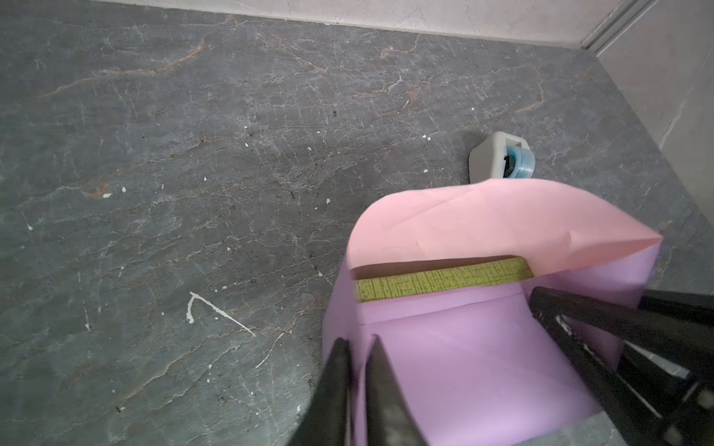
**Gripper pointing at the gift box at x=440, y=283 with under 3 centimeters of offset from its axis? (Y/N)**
N.

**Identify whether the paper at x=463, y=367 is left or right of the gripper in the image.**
In this image, the paper at x=463, y=367 sits on the gripper's right.

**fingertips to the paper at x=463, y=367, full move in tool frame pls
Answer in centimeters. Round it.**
The fingertips will meet the paper at x=463, y=367 after a gripper-frame move of 5 centimeters right, 3 centimeters down and 1 centimeter forward.

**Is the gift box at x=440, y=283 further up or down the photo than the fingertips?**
The gift box at x=440, y=283 is further up in the photo.

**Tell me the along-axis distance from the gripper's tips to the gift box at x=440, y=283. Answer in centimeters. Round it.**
For the fingertips to be even with the gift box at x=440, y=283, the arm must advance 5 centimeters.

